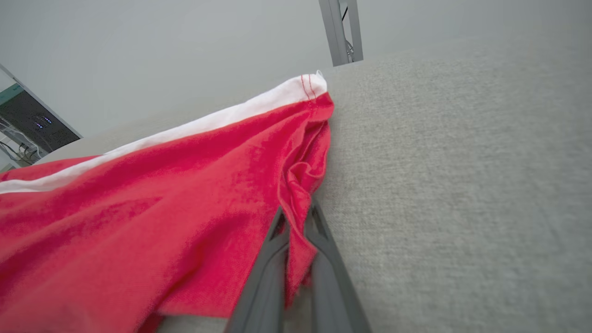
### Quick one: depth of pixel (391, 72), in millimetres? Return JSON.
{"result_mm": 191}

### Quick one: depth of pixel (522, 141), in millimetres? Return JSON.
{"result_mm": 101}

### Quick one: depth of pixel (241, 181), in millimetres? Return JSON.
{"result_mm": 129}

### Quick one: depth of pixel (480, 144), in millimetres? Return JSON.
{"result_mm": 107}

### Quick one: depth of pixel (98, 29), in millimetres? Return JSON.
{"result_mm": 539}

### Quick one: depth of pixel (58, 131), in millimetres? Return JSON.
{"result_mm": 1400}

